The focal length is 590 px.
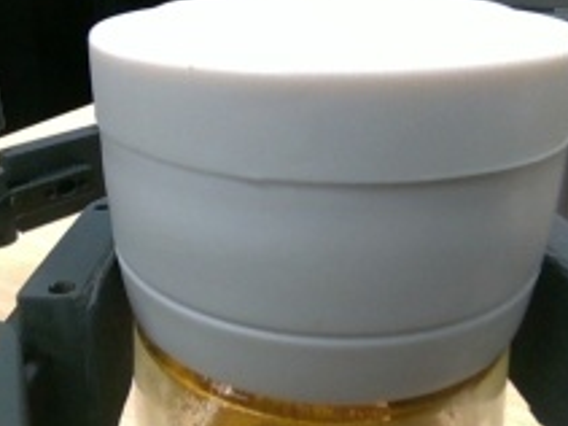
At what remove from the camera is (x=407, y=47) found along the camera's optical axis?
0.061 m

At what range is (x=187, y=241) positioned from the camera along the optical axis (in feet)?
0.217

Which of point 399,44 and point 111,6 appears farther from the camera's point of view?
point 111,6

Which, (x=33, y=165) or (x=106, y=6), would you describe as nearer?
(x=33, y=165)

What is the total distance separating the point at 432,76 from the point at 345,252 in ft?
0.064

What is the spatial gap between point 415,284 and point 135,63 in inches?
1.50

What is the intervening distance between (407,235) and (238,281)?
0.063 feet

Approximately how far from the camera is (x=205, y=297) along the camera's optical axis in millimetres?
68

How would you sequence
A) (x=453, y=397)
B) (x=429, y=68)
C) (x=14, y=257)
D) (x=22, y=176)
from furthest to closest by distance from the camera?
(x=14, y=257)
(x=22, y=176)
(x=453, y=397)
(x=429, y=68)

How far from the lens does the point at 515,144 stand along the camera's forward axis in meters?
0.062

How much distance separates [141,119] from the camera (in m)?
0.062

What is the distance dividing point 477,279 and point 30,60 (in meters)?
1.720

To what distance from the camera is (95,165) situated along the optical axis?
17.3 centimetres

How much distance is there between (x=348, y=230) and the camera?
0.199 ft

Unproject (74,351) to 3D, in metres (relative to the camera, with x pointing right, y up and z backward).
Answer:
(-0.027, -0.017, -0.073)

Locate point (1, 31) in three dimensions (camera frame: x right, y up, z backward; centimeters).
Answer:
(-71.8, 46.1, -143.9)

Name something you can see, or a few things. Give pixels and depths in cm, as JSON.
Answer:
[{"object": "jar", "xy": [340, 171], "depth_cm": 5.8}]

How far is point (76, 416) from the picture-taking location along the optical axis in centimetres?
7.6
